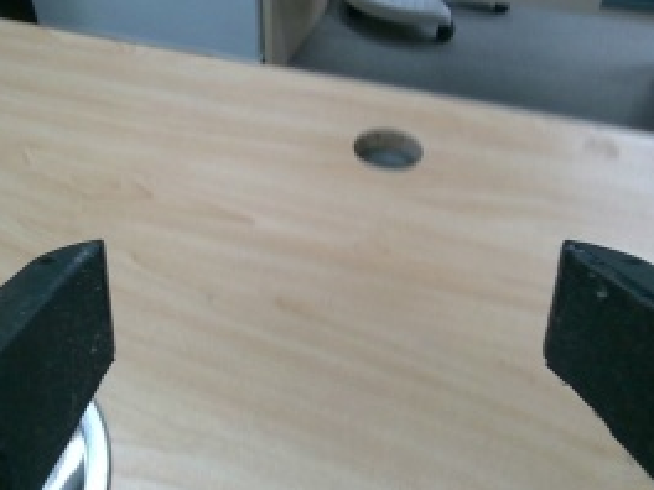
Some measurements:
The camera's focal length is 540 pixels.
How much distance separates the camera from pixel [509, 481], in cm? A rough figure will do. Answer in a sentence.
From the lens, pixel [509, 481] is about 24 cm away.
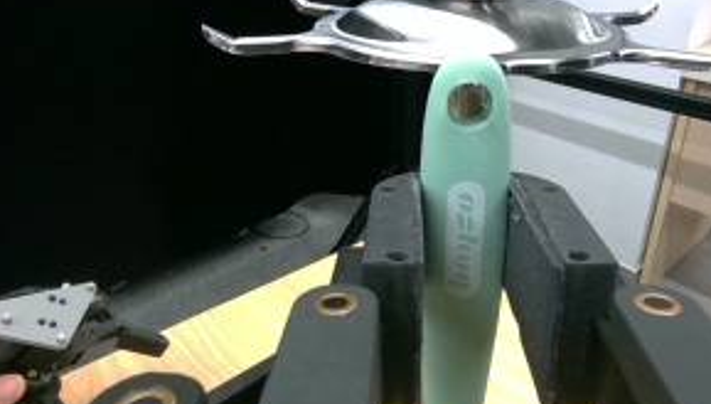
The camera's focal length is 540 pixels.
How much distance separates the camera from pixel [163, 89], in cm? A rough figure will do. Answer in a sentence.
From the lens, pixel [163, 89] is about 150 cm away.
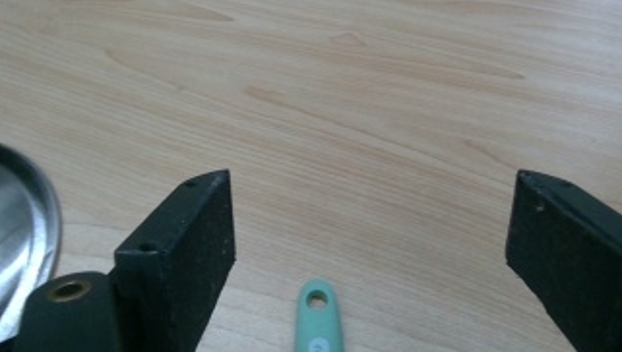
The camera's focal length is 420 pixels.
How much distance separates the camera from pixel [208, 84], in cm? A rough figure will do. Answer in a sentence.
From the lens, pixel [208, 84] is about 23 cm away.
